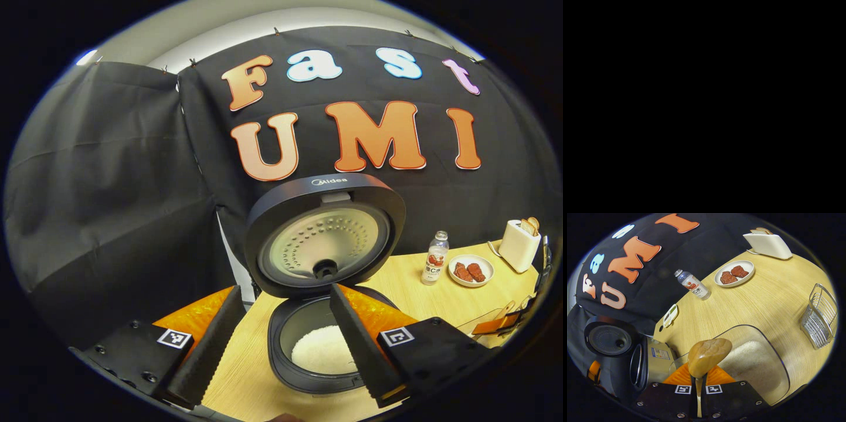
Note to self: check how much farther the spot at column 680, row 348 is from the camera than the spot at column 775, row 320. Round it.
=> Just about 18 centimetres.
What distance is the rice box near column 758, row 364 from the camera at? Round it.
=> The rice box near column 758, row 364 sits about 16 centimetres away.
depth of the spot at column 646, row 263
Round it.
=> About 41 centimetres from the camera.
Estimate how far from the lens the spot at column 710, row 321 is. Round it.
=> Approximately 34 centimetres.
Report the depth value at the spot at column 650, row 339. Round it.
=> It's about 28 centimetres away.
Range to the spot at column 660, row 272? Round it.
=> 50 centimetres from the camera.
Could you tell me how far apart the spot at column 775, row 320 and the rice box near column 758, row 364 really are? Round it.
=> Approximately 12 centimetres.
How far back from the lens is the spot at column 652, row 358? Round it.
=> 21 centimetres from the camera.
